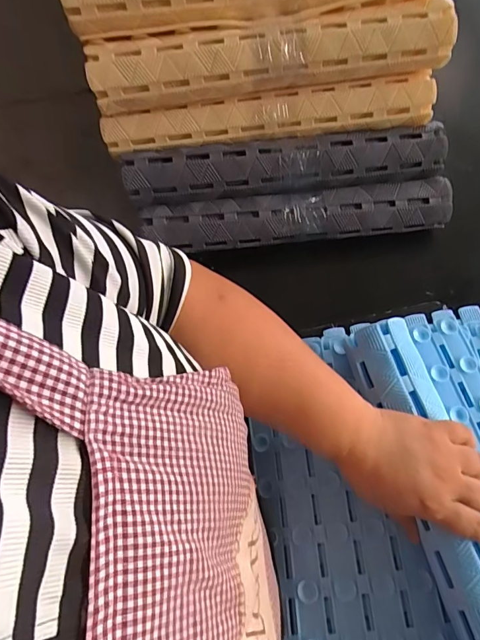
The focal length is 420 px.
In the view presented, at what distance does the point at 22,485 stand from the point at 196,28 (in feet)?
1.496

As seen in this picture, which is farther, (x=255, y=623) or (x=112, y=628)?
(x=255, y=623)

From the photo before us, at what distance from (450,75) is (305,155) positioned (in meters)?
0.401

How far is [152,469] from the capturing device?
20.3 centimetres

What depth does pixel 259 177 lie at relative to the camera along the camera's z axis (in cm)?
50.8

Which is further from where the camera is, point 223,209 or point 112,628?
point 223,209

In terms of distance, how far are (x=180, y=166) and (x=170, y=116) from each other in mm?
58

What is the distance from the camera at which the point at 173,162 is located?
0.498m

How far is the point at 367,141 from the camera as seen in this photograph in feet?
1.615

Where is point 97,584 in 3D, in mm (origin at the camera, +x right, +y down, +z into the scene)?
(-54, 101, 168)

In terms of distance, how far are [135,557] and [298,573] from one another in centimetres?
28.7

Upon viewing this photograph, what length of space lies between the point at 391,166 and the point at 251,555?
1.488 feet

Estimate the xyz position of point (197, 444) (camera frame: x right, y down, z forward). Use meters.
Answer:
(-0.022, 0.067, 0.230)

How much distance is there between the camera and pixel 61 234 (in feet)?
0.799

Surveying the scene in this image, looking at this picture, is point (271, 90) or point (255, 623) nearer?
point (255, 623)

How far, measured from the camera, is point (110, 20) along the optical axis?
1.407 feet

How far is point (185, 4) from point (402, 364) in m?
0.424

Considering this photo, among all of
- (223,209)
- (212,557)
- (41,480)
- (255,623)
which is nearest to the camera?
(41,480)

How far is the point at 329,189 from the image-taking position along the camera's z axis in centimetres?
52.7

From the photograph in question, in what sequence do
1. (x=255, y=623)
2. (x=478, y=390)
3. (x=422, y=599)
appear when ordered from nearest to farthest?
(x=255, y=623) < (x=422, y=599) < (x=478, y=390)

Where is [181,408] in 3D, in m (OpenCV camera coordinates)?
(-0.031, 0.048, 0.231)

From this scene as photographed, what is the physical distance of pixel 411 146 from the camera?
1.615 feet

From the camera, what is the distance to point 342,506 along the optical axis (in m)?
0.417
